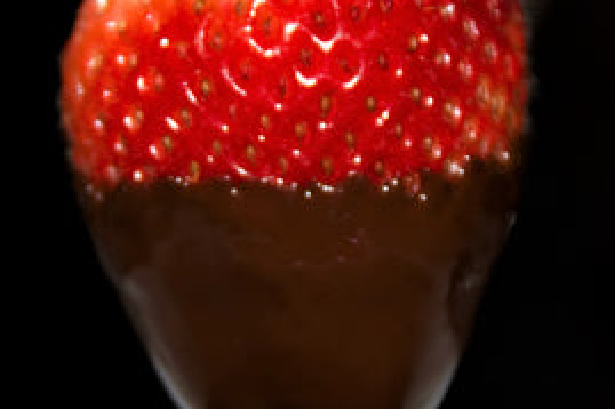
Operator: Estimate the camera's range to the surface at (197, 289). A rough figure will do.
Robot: 212 mm
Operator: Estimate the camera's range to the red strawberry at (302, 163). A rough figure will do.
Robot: 205 mm
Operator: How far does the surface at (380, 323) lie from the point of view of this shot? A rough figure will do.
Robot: 212 mm
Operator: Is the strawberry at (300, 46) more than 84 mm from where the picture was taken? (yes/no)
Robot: Yes
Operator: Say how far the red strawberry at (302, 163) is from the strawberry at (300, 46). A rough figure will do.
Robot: 10 mm
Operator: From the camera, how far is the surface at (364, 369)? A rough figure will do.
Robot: 215 mm
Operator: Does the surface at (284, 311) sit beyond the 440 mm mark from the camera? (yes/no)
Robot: No
